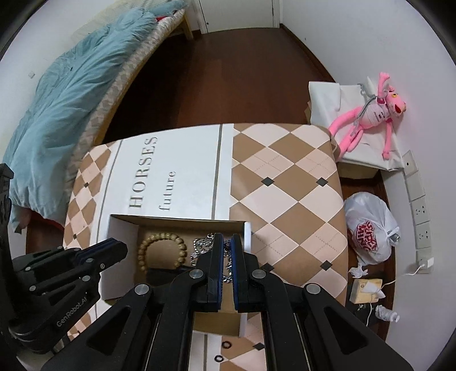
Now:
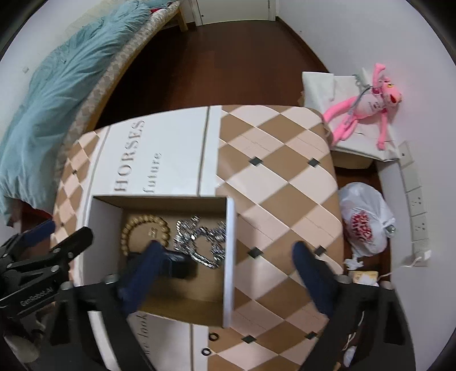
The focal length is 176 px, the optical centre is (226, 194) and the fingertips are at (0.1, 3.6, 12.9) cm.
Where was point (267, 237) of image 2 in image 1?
[278, 254]
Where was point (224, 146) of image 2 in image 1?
[237, 166]
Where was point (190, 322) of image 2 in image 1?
[208, 332]
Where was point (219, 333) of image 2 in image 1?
[232, 341]
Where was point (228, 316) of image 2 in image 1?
[244, 326]
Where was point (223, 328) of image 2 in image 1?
[238, 337]
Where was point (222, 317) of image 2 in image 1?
[238, 328]
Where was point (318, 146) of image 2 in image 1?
[326, 165]
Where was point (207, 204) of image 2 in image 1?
[224, 225]
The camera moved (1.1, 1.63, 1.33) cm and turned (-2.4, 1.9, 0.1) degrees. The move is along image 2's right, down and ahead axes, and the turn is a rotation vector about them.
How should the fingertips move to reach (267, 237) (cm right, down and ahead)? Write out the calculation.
Same point in image 1: (278, 254)
Lens distortion: small
With the camera's turn undone = (278, 254) rotated by (2.4, -1.9, -0.1) degrees = (271, 245)
Shift in y = 245 - 237 = 8 px, too small to triangulate
Depth ≈ 20.7 cm
Right of the camera ≈ 5.0 cm
Down from the camera ≈ 5.4 cm
From the fingertips = (right, down, depth) - fingertips = (5.0, 5.4, 20.7) - (0.1, 3.6, 12.9) = (4.9, 1.8, 7.8) cm
Between the fingers? no
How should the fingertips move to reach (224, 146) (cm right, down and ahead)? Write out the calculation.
Same point in image 1: (237, 166)
Lens distortion: too large to triangulate
Depth ≈ 25.1 cm
Right of the camera ≈ -0.2 cm
Down from the camera ≈ -7.0 cm
From the fingertips = (right, down, depth) - fingertips = (-0.2, -7.0, 25.1) - (0.1, 3.6, 12.9) = (-0.3, -10.6, 12.2) cm
Between the fingers? no
